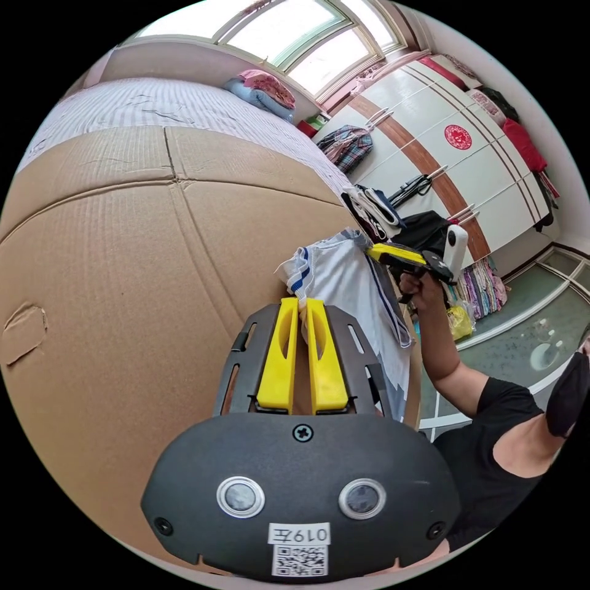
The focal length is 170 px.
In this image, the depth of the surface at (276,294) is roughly 27.0 cm.
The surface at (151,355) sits 13.0 cm from the camera.
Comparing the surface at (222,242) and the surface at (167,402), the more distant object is the surface at (222,242).
